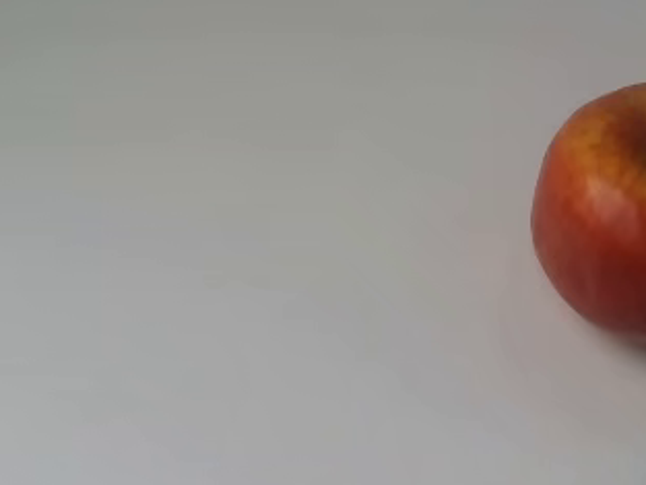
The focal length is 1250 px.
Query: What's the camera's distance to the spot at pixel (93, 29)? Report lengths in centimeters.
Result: Close to 51.3 cm.
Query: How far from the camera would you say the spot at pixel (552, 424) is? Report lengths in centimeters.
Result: Estimated at 41.5 cm.
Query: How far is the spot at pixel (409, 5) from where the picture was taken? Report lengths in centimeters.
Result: Somewhere near 52.5 cm.
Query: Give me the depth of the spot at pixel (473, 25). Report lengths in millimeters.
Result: 518 mm, roughly.
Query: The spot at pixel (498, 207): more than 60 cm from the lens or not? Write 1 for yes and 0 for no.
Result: 0
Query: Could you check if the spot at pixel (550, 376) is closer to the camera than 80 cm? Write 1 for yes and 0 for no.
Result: 1
